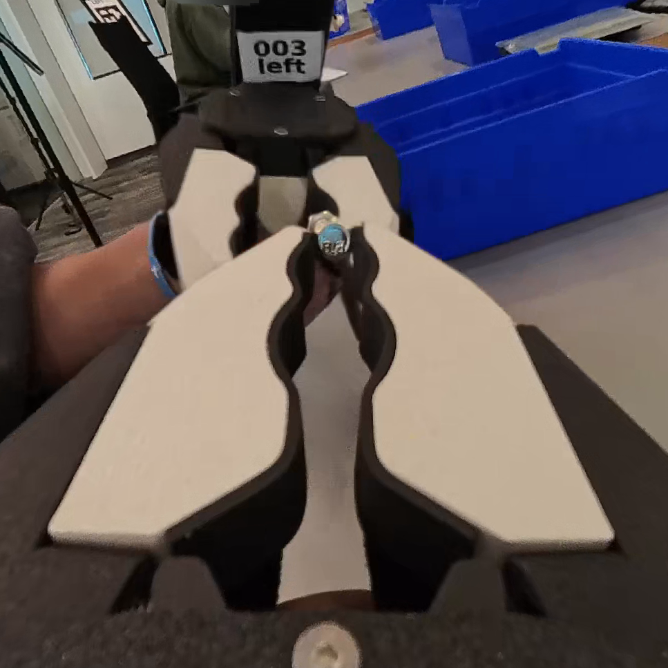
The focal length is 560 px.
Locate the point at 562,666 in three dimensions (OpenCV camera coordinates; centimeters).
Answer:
(2.0, 2.9, 5.2)

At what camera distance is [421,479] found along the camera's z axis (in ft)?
0.236

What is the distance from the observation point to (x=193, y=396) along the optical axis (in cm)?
8.2

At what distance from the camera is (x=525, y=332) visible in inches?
3.70

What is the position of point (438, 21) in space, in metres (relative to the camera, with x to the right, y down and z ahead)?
(0.199, -0.599, 0.996)

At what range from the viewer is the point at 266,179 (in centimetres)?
24.3

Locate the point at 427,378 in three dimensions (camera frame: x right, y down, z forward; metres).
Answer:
(0.014, 0.006, 0.086)

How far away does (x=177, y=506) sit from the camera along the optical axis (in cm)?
6.9

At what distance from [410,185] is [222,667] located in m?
0.385

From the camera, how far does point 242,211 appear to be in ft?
0.696

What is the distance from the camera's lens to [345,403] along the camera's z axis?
1.155 ft

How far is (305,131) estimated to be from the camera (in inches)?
9.19

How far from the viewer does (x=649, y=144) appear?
1.364 ft
